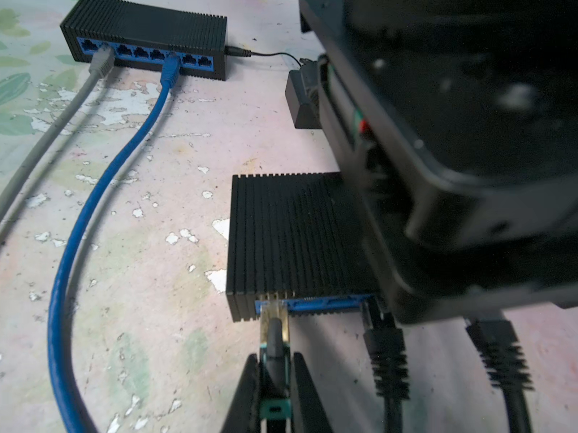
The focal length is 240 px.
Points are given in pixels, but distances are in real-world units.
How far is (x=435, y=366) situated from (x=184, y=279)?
0.164m

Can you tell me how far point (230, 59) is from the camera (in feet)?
0.909

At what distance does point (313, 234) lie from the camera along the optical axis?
0.363 ft

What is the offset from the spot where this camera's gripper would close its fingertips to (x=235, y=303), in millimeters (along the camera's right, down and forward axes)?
(-15, -21, 6)

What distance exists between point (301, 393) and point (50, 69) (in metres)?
0.313

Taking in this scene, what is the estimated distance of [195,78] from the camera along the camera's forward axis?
247 millimetres

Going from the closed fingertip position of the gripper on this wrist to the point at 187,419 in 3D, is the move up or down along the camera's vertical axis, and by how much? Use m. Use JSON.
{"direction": "down", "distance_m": 0.040}

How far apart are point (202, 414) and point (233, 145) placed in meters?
0.178

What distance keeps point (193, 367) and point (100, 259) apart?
84 mm

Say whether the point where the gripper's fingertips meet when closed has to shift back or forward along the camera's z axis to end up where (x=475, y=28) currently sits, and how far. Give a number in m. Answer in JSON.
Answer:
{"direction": "back", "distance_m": 0.049}

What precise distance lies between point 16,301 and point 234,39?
12.39 inches

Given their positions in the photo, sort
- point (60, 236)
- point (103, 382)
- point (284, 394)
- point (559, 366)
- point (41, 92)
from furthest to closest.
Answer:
1. point (41, 92)
2. point (559, 366)
3. point (60, 236)
4. point (103, 382)
5. point (284, 394)

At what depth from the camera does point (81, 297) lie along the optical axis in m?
0.129

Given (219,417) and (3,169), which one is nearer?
(219,417)

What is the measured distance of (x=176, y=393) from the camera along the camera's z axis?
117mm

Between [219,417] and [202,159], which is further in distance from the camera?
[202,159]

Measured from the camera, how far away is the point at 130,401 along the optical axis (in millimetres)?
112

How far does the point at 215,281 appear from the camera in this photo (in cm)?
15.0

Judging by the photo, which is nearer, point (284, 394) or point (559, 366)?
point (284, 394)

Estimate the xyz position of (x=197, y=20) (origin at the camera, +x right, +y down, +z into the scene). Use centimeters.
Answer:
(-9.6, -18.9, 25.3)

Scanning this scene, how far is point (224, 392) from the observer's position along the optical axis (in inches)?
4.82

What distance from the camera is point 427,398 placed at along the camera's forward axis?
0.473ft

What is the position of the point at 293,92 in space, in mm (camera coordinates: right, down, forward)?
(3, -109, 236)

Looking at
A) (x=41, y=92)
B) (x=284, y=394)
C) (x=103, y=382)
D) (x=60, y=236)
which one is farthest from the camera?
(x=41, y=92)

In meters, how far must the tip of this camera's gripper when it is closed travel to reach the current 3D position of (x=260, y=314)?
0.018

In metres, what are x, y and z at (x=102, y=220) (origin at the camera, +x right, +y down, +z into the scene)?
(-0.124, 0.003, 0.153)

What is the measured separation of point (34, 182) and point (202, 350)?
15.8 centimetres
